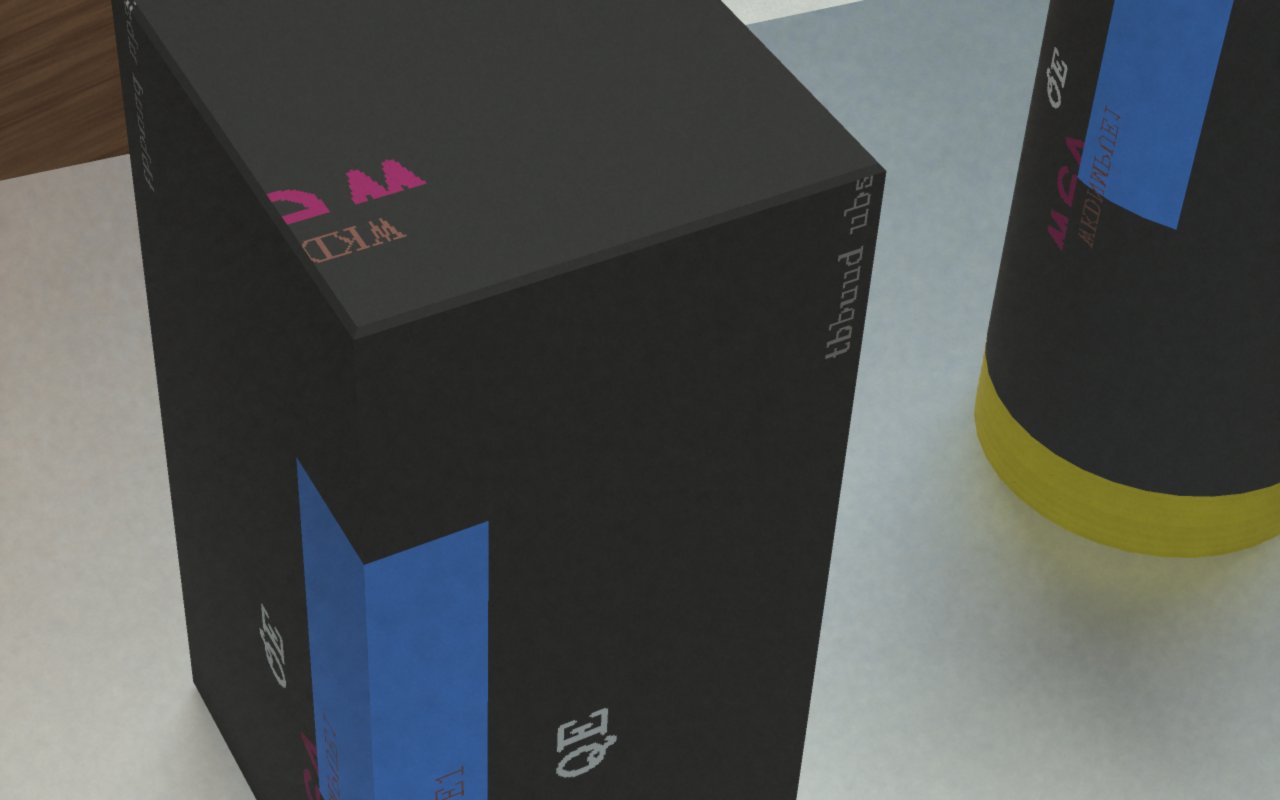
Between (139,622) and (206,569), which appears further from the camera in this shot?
(139,622)

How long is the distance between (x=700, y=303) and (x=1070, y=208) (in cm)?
12.7

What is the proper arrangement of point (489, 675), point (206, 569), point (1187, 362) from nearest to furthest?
point (489, 675)
point (206, 569)
point (1187, 362)

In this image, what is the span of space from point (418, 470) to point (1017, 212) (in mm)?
165

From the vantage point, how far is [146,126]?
30.7cm

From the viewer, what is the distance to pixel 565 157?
0.28 metres

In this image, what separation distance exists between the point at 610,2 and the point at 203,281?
61 mm

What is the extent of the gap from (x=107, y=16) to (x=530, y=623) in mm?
665

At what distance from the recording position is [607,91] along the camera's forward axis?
28.8 centimetres

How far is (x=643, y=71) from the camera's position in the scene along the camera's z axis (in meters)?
0.29

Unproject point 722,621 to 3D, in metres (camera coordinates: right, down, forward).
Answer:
(0.011, 0.029, 0.321)

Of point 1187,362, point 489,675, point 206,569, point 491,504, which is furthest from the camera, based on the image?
point 1187,362

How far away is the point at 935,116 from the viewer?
51.0 centimetres

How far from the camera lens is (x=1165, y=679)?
402 mm

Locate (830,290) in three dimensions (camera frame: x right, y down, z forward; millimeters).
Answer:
(22, -13, 289)

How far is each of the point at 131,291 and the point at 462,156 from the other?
197 millimetres

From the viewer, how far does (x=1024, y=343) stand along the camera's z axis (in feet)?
1.35

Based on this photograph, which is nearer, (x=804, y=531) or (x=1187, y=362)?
(x=804, y=531)

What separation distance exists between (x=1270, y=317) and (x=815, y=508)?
10.6cm

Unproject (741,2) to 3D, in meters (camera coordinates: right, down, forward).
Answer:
(0.022, -0.087, 0.543)

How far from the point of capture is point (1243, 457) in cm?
40.6

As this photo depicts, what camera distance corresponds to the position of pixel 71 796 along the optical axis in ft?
1.23
